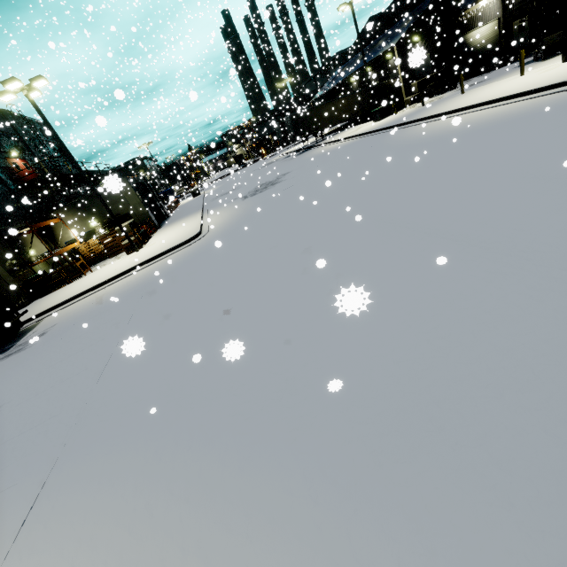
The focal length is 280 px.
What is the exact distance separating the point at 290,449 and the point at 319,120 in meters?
39.1

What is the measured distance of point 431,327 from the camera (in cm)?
360

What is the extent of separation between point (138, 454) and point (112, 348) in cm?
430

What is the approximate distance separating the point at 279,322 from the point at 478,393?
123 inches

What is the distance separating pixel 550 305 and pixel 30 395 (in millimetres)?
10133

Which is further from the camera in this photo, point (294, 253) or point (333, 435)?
point (294, 253)

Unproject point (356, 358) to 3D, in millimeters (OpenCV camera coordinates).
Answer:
(941, 963, 3648)

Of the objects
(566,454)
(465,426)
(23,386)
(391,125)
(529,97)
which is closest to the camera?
(566,454)

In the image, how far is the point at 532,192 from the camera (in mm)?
5363

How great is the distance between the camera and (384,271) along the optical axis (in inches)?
202

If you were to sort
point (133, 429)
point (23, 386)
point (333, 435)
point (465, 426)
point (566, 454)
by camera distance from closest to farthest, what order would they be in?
1. point (566, 454)
2. point (465, 426)
3. point (333, 435)
4. point (133, 429)
5. point (23, 386)

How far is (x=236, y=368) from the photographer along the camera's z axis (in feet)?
14.8

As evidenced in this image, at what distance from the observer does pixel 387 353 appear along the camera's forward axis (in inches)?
138

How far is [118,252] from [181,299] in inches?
721

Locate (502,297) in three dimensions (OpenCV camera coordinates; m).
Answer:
(2.73, 0.17, 3.53)

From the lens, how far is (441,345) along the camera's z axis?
10.8ft

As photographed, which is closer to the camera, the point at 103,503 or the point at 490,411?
the point at 490,411

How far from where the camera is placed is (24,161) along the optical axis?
85.8ft

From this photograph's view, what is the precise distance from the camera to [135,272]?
14.0 m

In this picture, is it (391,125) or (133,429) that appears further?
(391,125)

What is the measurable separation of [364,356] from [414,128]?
18.2 m

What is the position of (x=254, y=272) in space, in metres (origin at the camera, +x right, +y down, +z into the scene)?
(-0.78, -0.30, 7.72)

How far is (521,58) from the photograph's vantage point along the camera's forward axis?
15.4 metres
